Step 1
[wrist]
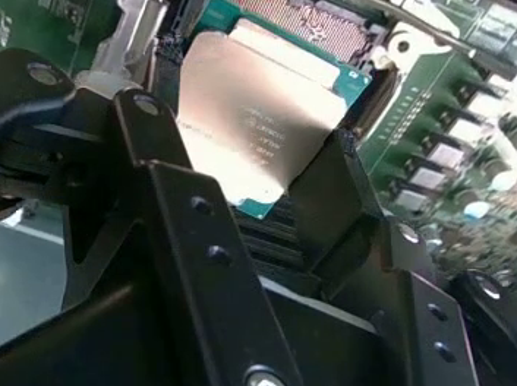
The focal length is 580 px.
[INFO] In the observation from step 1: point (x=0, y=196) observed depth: 99 millimetres
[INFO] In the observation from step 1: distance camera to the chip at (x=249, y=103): 144 millimetres
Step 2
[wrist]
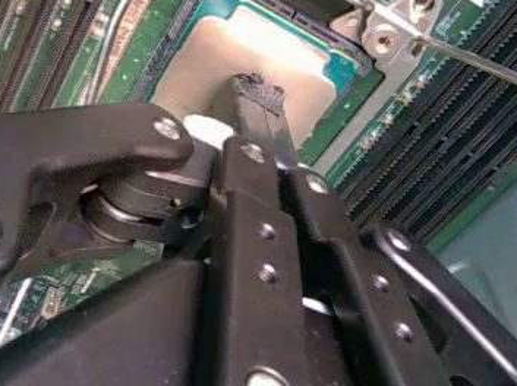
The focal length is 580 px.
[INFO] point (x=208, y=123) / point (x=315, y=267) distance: 45 millimetres
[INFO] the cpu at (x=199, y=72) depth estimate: 149 millimetres
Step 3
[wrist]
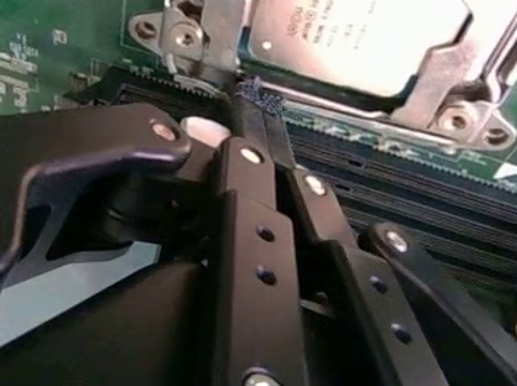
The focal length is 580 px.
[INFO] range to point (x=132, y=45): 155 millimetres
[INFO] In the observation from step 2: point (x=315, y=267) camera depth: 108 millimetres
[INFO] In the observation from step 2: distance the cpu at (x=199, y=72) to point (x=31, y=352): 102 millimetres
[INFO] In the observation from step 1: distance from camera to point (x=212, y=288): 73 millimetres
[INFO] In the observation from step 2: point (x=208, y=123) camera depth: 133 millimetres
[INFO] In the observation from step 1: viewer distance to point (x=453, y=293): 122 millimetres
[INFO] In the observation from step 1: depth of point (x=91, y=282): 95 millimetres
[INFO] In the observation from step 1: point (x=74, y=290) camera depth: 100 millimetres
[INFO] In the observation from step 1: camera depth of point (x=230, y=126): 148 millimetres
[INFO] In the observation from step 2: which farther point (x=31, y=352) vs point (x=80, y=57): point (x=80, y=57)
